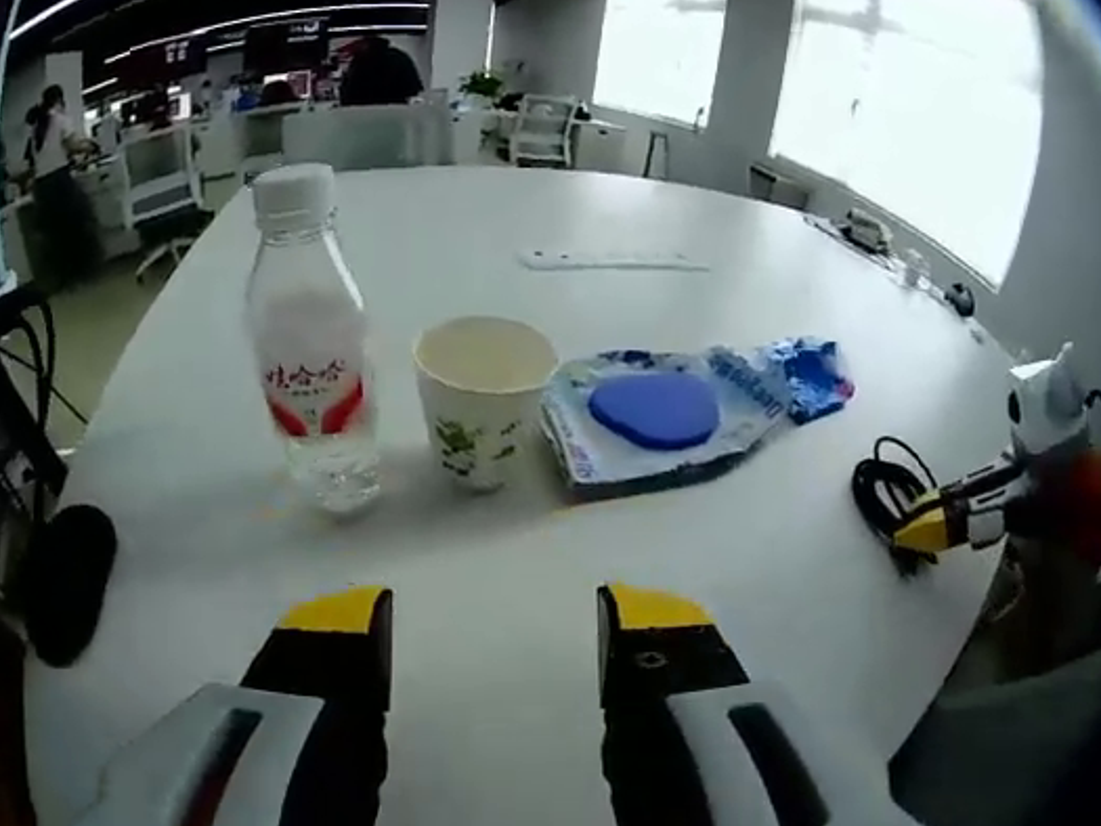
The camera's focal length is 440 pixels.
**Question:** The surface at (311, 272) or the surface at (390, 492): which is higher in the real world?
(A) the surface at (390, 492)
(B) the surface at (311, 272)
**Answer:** (B)

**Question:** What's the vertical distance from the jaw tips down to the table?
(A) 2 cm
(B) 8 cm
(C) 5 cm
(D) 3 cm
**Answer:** (B)

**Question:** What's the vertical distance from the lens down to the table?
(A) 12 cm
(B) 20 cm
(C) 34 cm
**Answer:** (B)

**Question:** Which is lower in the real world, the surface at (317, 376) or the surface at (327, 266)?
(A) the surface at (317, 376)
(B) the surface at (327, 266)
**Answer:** (A)

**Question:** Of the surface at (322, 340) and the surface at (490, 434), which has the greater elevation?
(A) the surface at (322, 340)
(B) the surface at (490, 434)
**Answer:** (A)

